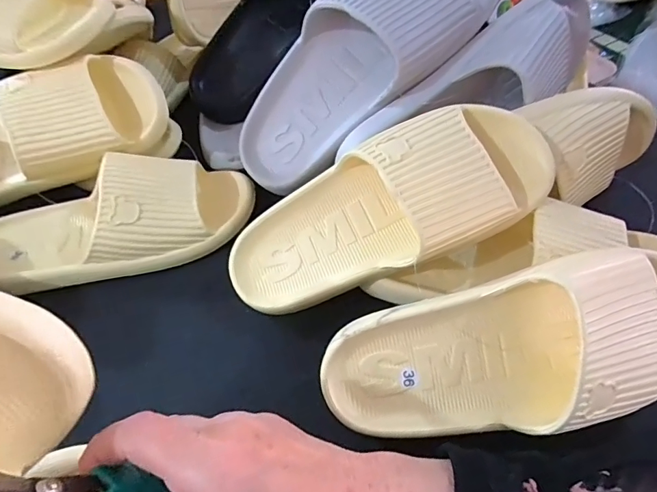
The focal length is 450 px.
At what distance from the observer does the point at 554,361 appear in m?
0.275

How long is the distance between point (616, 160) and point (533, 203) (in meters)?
0.122

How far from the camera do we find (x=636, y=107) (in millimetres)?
345

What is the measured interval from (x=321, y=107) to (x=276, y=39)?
17.1 cm

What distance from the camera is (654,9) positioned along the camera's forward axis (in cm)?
84.3

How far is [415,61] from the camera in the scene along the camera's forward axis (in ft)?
1.130

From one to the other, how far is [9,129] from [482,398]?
1.390 feet

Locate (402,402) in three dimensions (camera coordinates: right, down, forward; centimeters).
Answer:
(4.8, 10.0, 28.1)

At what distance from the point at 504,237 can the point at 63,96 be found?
0.395 metres

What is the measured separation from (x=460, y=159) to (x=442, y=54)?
122 mm

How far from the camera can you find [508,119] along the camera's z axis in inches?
12.53

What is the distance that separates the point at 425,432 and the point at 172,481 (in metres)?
0.153

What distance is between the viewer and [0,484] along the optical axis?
0.582 feet

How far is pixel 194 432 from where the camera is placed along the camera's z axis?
0.201 meters

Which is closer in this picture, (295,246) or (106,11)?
(295,246)

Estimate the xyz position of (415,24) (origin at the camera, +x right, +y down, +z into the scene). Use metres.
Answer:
(0.067, -0.168, 0.334)

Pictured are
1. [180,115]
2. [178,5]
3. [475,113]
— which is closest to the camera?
[475,113]

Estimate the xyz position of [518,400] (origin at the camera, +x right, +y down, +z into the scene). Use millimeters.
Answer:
(121, 98, 274)

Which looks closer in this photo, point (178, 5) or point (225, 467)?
point (225, 467)

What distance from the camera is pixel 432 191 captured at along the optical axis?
0.287 meters

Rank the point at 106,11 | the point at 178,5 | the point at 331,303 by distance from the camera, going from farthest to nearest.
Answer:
the point at 178,5 > the point at 106,11 > the point at 331,303

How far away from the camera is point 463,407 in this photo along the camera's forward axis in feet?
0.904

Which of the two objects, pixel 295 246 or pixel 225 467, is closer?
pixel 225 467
